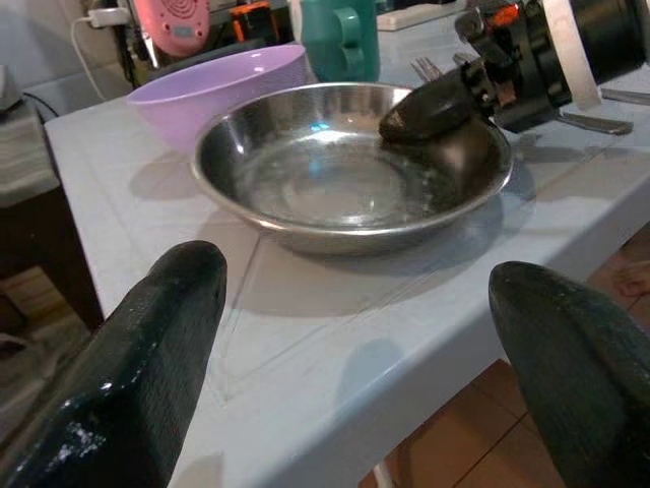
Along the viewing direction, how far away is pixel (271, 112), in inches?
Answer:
It's about 10.8 inches away.
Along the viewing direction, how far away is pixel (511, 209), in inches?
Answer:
It's about 7.9 inches away.
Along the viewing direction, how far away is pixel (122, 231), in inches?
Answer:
It's about 10.7 inches away.
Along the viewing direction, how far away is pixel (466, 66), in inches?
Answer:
It's about 8.8 inches away.
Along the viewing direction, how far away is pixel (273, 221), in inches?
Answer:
It's about 6.7 inches away.
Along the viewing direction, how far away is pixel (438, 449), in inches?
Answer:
It's about 32.9 inches away.
